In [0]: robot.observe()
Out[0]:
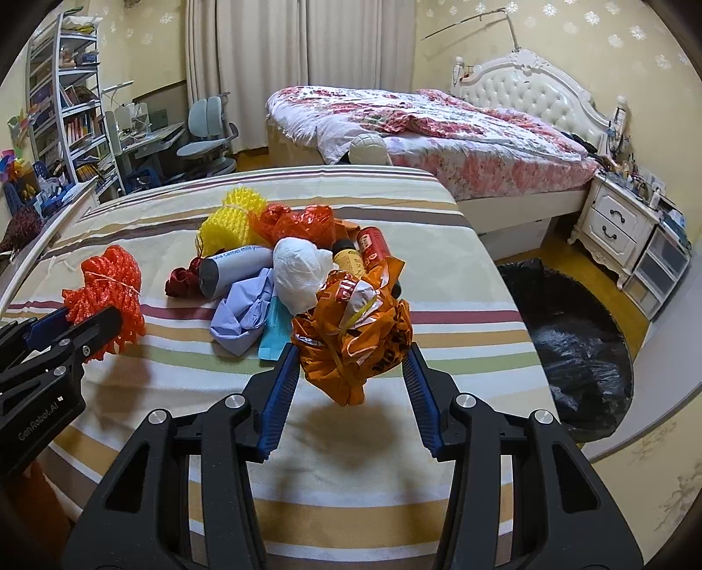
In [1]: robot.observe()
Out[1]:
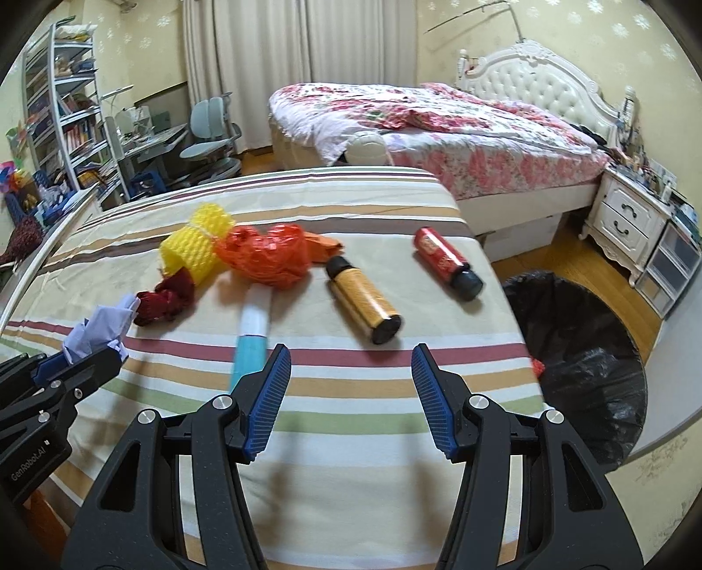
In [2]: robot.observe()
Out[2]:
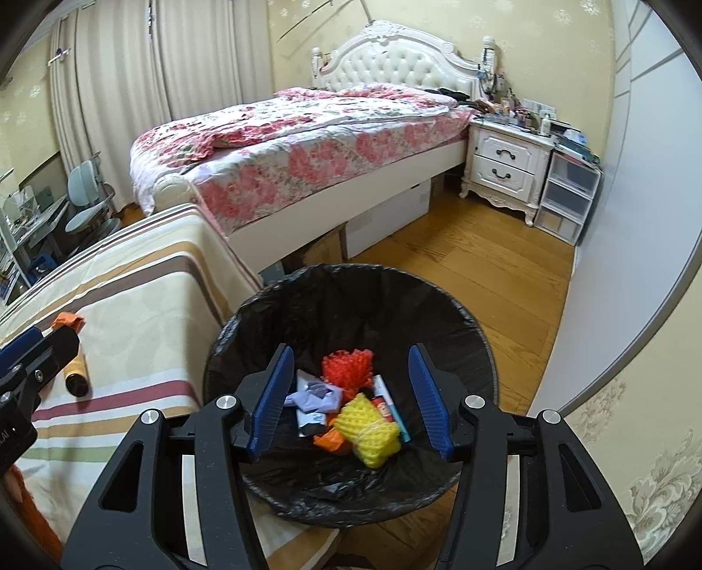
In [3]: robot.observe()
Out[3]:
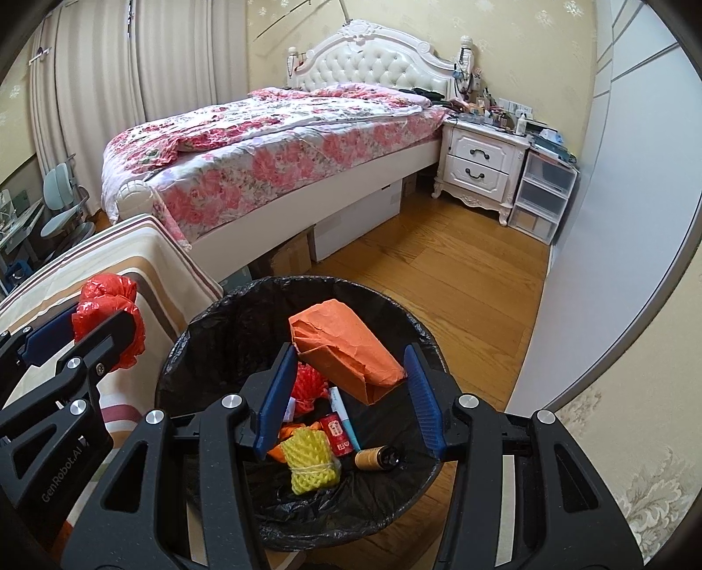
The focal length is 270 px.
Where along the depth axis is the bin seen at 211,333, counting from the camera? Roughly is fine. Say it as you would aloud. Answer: Twenty-seven centimetres.
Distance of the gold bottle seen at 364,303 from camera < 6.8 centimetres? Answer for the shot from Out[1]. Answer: Nope.
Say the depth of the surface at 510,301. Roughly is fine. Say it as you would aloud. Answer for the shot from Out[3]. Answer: One hundred four centimetres.
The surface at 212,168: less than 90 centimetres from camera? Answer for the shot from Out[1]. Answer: Nope.
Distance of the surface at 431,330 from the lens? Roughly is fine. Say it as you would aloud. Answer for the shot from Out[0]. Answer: Eighteen centimetres.
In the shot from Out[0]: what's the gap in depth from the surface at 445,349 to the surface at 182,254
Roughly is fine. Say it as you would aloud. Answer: Eight centimetres.
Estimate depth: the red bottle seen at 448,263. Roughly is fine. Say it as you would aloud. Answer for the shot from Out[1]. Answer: Nineteen centimetres.
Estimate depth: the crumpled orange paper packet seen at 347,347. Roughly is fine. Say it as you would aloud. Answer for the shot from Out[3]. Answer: Eleven centimetres.
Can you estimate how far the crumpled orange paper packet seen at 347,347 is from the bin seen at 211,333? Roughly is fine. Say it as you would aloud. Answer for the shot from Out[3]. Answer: Twenty-two centimetres.
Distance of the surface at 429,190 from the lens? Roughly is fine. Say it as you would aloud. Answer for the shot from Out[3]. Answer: One hundred seventy-seven centimetres.
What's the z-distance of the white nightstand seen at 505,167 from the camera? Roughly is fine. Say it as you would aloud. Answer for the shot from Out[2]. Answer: One hundred thirty-two centimetres.
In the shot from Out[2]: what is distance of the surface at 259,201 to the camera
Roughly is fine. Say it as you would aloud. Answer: Seventy centimetres.
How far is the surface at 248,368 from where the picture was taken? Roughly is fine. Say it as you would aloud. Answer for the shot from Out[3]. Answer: Thirty-one centimetres.
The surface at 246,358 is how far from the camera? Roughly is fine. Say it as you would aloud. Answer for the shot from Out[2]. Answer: Twenty-eight centimetres.
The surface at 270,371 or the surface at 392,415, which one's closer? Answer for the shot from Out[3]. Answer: The surface at 270,371.
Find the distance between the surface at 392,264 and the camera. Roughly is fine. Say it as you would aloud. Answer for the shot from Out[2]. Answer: One hundred twenty-one centimetres.
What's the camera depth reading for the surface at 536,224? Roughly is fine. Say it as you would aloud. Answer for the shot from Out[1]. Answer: One hundred ten centimetres.
